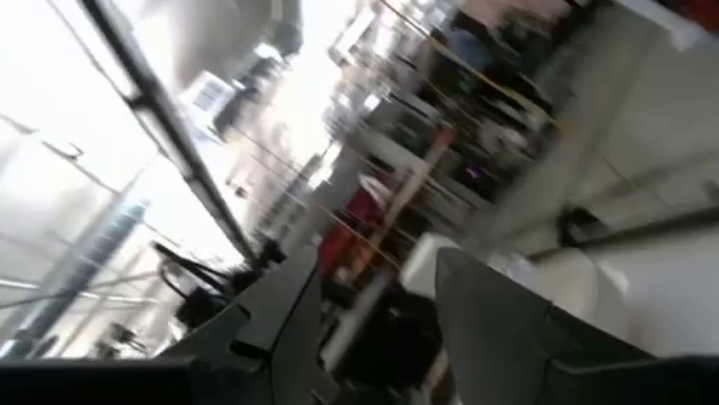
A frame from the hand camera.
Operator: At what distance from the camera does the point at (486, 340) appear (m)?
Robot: About 0.08 metres.
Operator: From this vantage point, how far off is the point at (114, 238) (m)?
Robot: About 3.24 metres.
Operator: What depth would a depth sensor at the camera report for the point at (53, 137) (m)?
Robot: About 2.53 metres.
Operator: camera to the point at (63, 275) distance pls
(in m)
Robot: About 3.06 metres.
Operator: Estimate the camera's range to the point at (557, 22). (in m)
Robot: About 3.67 metres.
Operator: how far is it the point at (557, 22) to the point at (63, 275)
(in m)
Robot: About 4.14 metres.
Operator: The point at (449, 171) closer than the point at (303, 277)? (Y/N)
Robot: N.
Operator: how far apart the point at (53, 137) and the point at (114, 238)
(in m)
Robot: About 0.96 metres.
